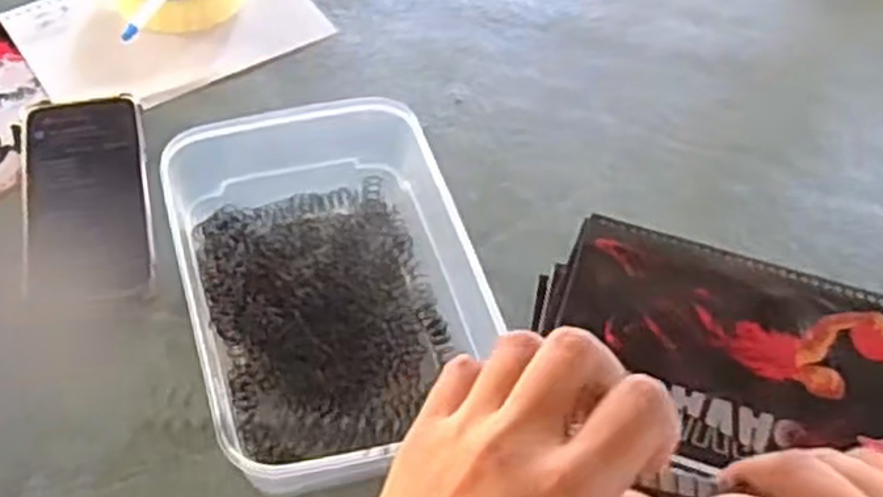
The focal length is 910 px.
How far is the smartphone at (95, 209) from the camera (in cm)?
59.4
